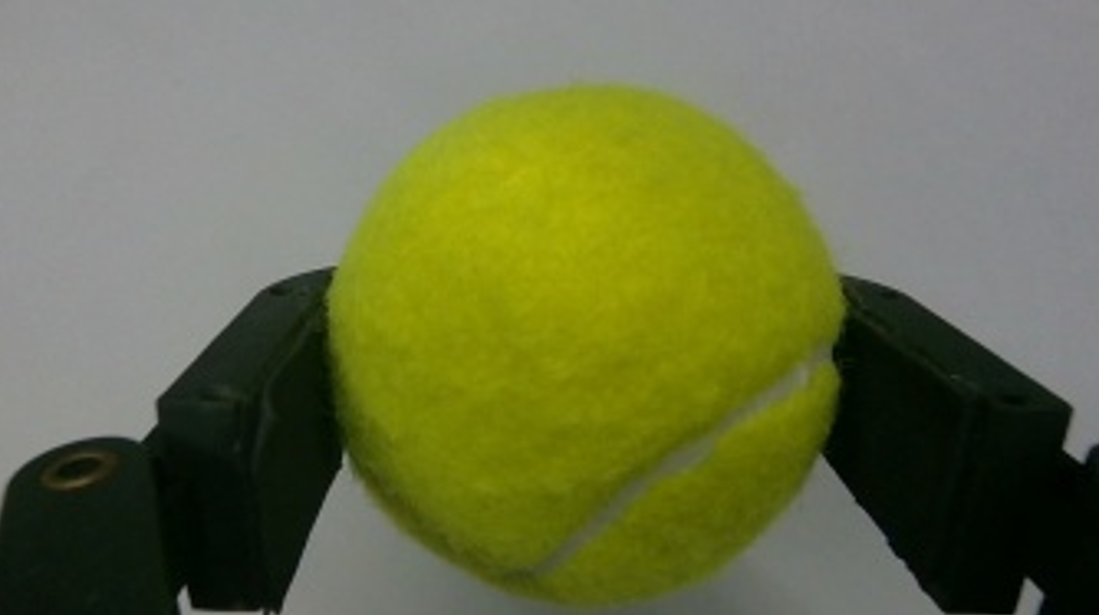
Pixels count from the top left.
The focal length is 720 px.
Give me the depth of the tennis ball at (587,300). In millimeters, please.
71 mm.
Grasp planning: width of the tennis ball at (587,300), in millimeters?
58 mm.
